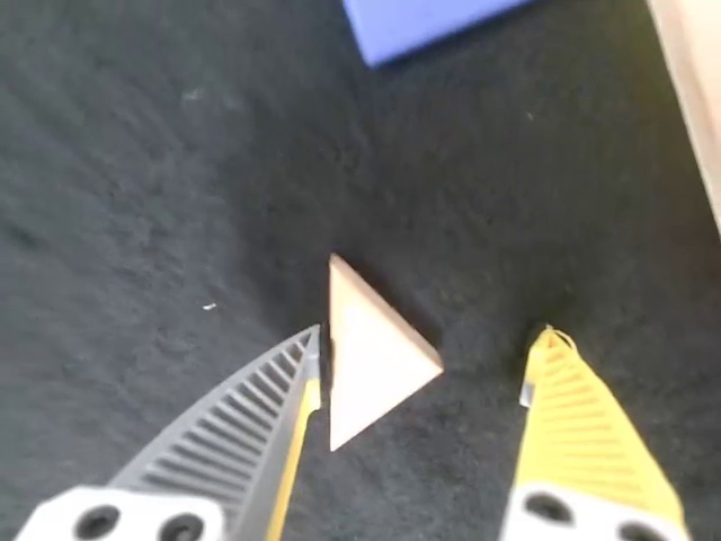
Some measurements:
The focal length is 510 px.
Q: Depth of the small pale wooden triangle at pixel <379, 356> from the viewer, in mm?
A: 111 millimetres
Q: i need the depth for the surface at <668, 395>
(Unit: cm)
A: 12 centimetres
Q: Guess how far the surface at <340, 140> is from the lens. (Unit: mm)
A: 101 millimetres
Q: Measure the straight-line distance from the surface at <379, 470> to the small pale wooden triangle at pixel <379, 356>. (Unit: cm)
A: 4 centimetres
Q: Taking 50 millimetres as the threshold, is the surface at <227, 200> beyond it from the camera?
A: Yes
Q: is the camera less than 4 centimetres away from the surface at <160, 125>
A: No
